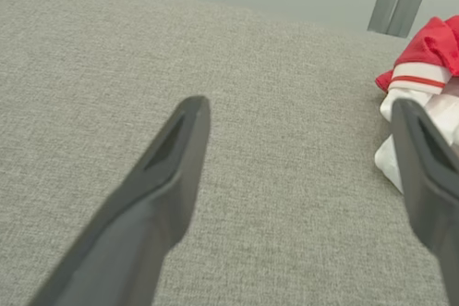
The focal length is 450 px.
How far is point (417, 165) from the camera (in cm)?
8.5
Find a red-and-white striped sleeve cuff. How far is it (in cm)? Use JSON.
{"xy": [416, 76], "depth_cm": 28.2}
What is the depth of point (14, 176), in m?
0.227
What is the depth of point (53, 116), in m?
0.267
